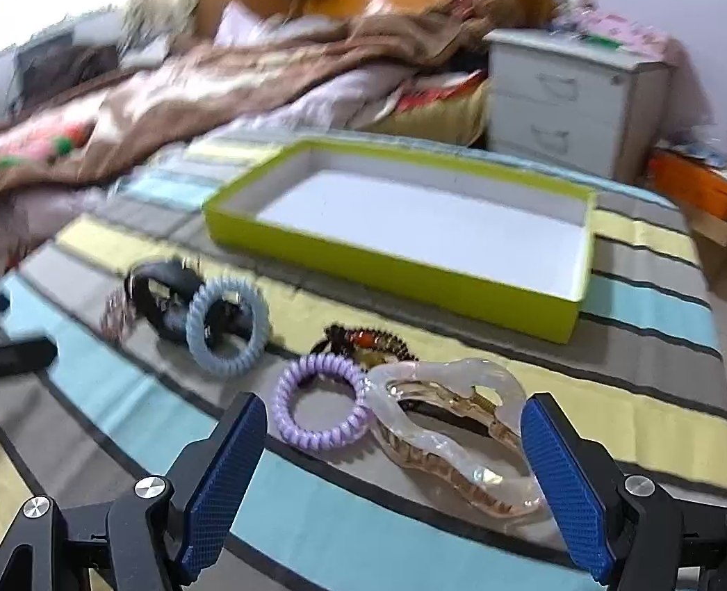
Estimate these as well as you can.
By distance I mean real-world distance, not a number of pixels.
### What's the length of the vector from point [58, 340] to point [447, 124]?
Around 101.4 centimeters, point to point.

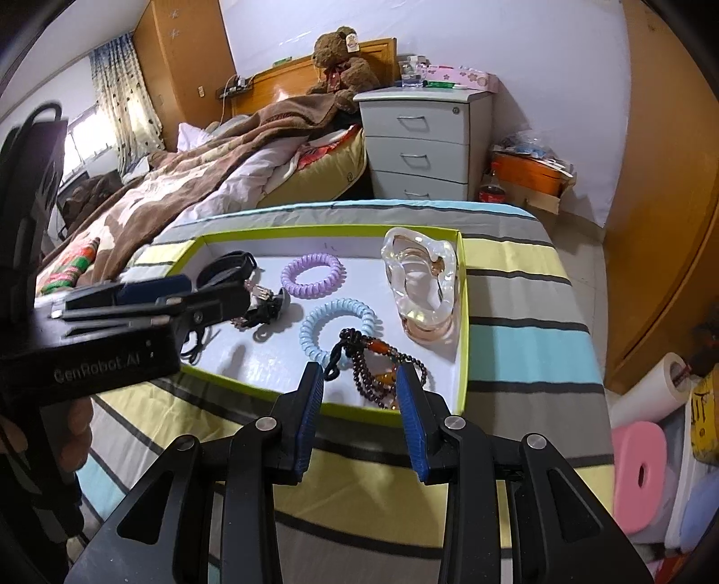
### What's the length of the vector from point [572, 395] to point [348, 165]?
Around 97.4 centimeters, point to point.

